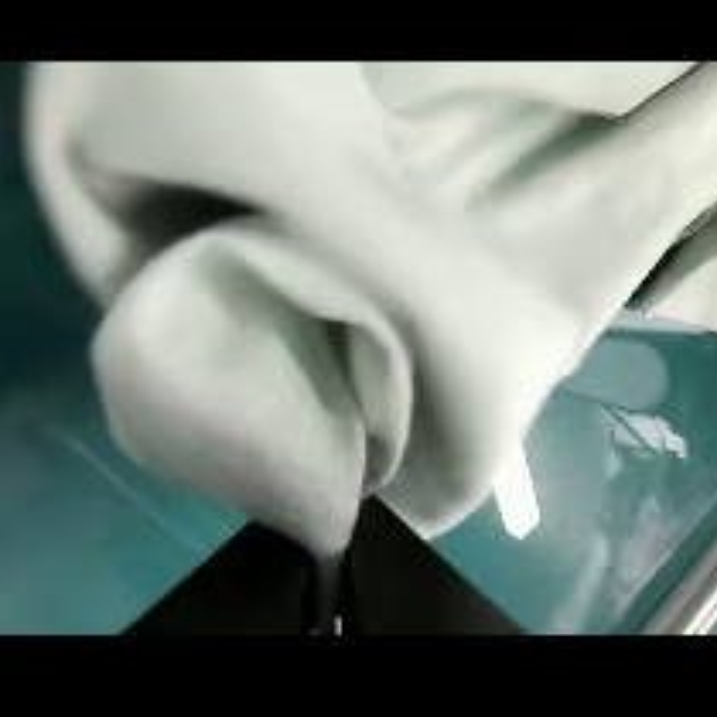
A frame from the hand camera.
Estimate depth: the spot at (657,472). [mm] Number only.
394
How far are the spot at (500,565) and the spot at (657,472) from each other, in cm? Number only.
10.8
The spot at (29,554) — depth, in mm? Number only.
197
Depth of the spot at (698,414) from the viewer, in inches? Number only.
15.8
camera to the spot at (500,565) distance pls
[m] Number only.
0.333
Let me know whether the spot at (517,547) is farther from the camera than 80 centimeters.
no
